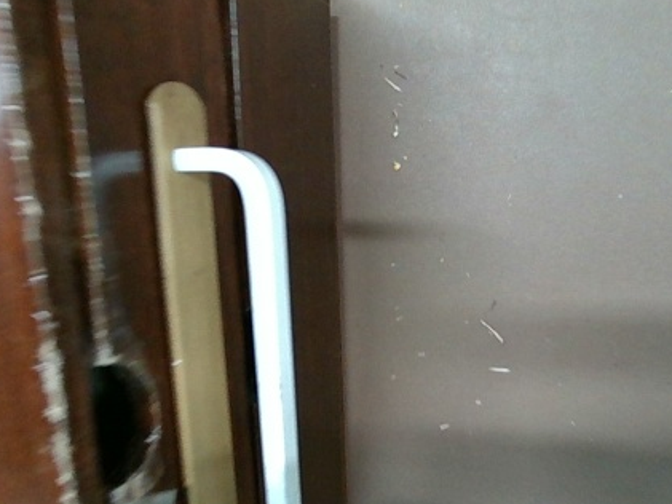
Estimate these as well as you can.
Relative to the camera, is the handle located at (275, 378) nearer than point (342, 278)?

Yes

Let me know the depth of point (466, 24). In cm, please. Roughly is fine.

32 cm

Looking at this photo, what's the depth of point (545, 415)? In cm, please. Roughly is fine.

33 cm

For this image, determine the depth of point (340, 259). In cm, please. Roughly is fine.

36 cm

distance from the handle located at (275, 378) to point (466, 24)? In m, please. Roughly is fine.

0.22 m

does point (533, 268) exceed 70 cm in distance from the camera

No

